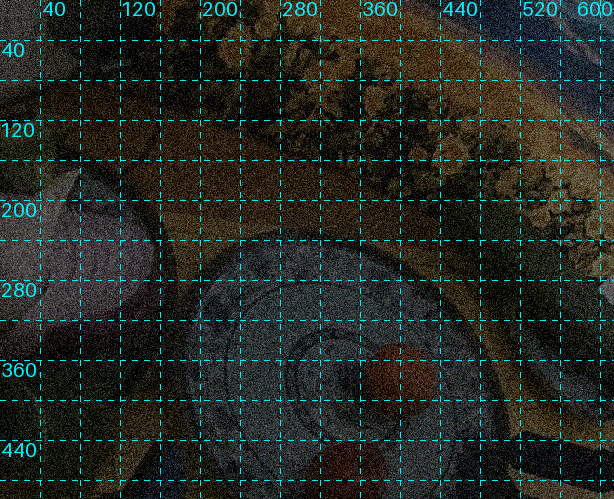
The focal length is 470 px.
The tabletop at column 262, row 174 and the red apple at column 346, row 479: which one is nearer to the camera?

the red apple

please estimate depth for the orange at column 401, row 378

19.6 cm

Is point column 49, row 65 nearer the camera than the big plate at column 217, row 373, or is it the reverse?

the big plate at column 217, row 373

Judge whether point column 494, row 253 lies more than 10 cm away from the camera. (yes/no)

yes

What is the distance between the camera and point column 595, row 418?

26.9 cm

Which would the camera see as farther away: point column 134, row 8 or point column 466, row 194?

point column 466, row 194

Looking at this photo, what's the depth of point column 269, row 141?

34.3 cm

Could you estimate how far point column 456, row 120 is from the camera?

31.6 cm

